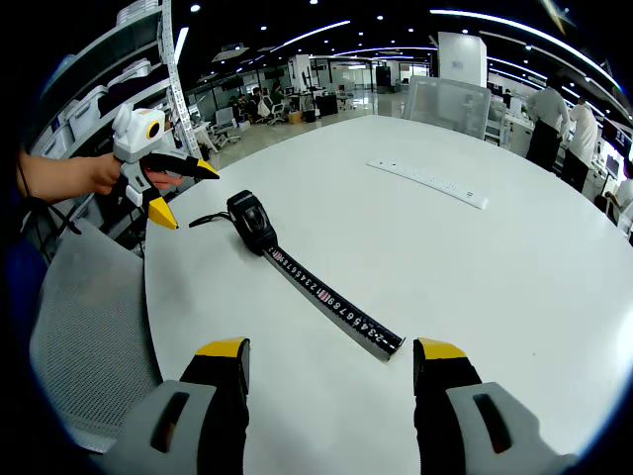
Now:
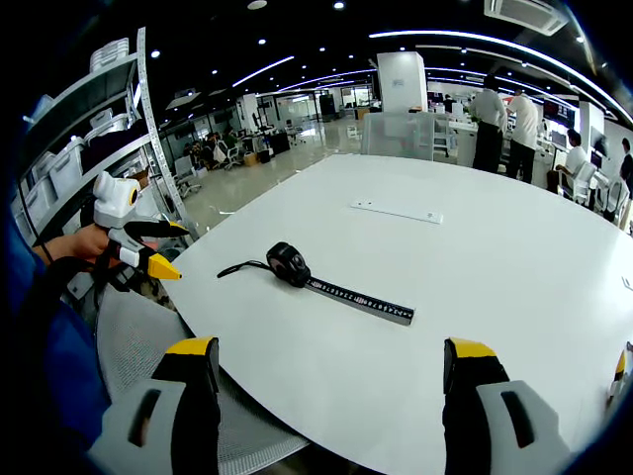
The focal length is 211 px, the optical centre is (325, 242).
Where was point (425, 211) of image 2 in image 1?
[465, 189]
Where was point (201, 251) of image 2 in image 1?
[190, 197]
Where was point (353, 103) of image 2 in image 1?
[410, 78]
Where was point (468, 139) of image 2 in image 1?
[523, 135]
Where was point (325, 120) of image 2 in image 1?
[380, 91]
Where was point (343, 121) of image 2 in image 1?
[398, 95]
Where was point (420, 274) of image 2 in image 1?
[436, 277]
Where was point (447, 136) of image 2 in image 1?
[502, 127]
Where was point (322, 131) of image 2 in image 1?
[375, 101]
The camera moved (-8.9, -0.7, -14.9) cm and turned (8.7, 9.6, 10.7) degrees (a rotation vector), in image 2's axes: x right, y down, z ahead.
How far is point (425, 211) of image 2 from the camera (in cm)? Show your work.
Match in image 1: (465, 189)
Lens distortion: too large to triangulate
Depth by eye ~ 58.4 cm
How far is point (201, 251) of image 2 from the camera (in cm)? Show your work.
Match in image 1: (190, 197)
Lens distortion: too large to triangulate
Depth by eye ~ 61.0 cm
